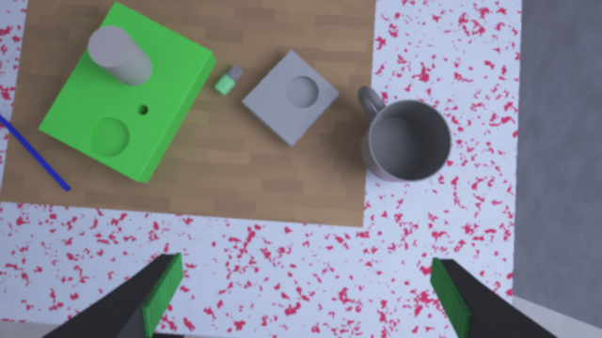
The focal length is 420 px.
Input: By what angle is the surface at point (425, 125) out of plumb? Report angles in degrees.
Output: 4 deg
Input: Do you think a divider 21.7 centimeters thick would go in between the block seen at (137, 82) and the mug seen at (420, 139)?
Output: nope
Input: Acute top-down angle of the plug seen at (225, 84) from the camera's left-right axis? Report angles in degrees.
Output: 50 deg
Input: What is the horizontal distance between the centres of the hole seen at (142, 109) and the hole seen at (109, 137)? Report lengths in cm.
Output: 4.2 centimeters
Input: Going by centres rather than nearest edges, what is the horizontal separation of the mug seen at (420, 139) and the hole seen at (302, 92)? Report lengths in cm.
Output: 11.3 centimeters
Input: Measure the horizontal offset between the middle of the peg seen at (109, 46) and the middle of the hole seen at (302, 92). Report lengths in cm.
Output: 16.9 centimeters
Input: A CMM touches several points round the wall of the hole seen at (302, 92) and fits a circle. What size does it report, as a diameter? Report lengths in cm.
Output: 3.4 centimeters
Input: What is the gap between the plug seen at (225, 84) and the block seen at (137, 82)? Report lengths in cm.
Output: 1.4 centimeters
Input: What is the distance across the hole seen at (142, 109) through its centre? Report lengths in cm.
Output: 1.0 centimeters
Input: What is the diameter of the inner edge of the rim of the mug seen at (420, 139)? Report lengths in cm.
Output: 7.4 centimeters
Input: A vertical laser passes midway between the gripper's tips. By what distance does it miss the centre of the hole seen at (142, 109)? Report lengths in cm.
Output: 18.7 centimeters
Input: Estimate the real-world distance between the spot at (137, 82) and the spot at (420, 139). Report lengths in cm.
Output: 29.1 centimeters
